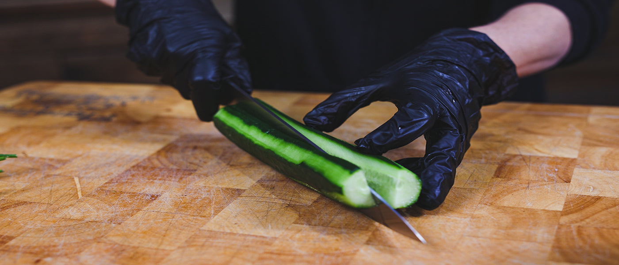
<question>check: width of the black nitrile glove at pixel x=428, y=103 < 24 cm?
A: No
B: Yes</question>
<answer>B: Yes</answer>
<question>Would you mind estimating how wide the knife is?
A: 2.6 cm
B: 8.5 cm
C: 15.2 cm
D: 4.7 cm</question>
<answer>D: 4.7 cm</answer>
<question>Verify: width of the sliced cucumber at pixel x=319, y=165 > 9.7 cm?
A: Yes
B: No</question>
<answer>B: No</answer>
